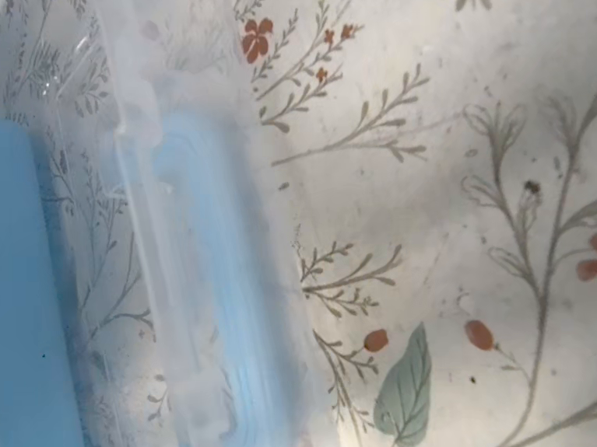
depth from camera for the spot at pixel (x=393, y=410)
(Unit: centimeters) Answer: Roughly 14.3 centimeters.
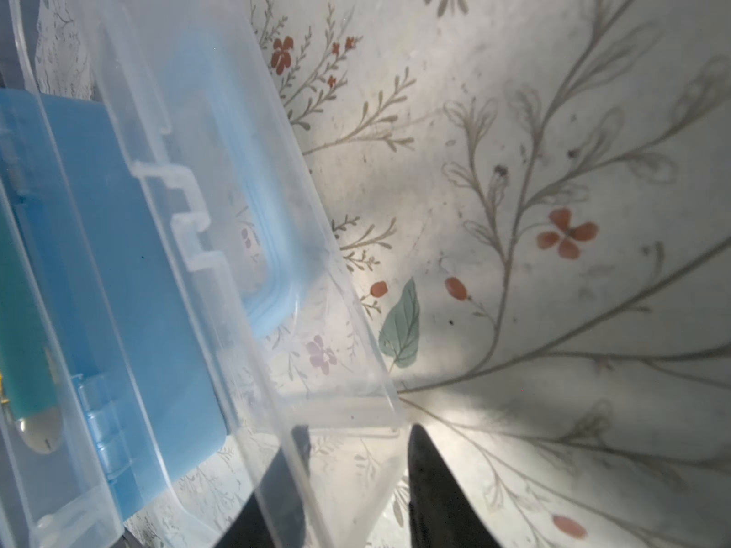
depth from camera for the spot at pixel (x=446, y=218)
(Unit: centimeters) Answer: Roughly 9.9 centimeters.
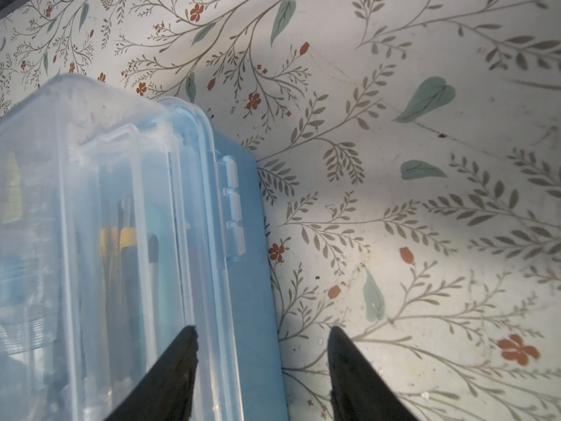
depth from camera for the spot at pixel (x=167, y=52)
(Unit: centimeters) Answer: Roughly 22.3 centimeters.
